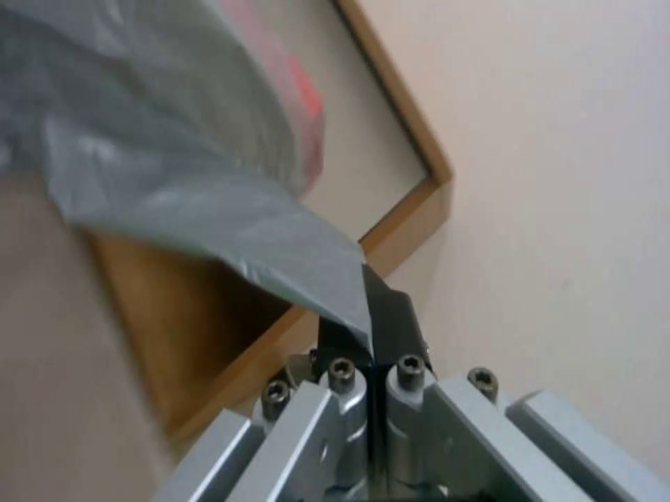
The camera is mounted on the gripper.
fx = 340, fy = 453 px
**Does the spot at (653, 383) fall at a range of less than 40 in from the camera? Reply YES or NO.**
YES

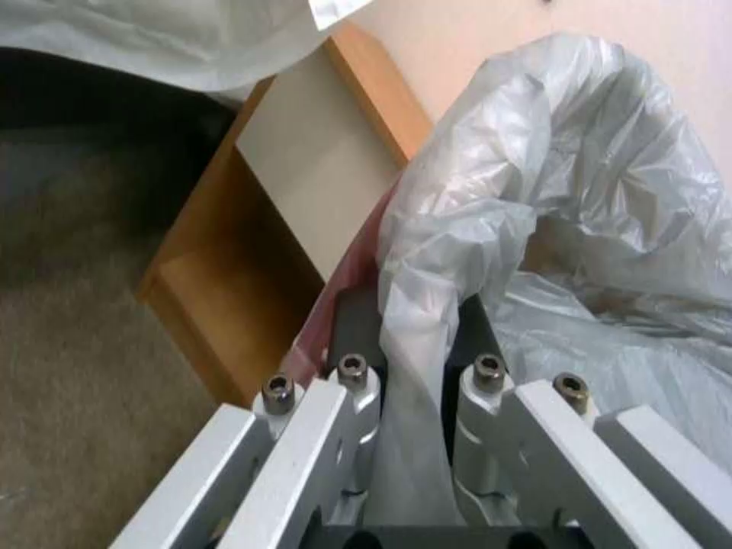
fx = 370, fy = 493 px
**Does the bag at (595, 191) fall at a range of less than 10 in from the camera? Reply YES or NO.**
YES

